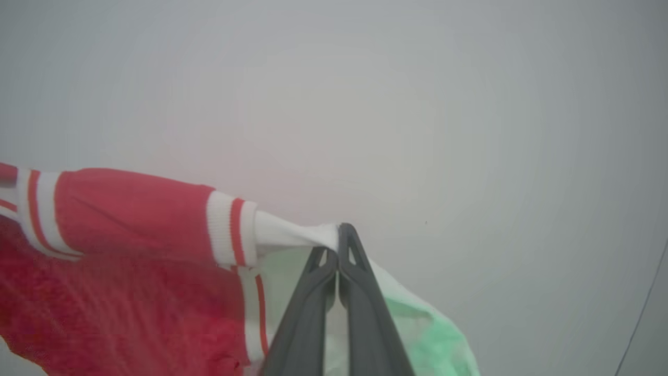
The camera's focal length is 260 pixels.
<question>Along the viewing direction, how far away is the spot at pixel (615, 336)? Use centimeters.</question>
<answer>27.8 cm</answer>
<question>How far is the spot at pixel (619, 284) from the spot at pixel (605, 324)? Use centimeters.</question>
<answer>4.8 cm</answer>
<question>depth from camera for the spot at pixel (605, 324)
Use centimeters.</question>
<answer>27.6 cm</answer>
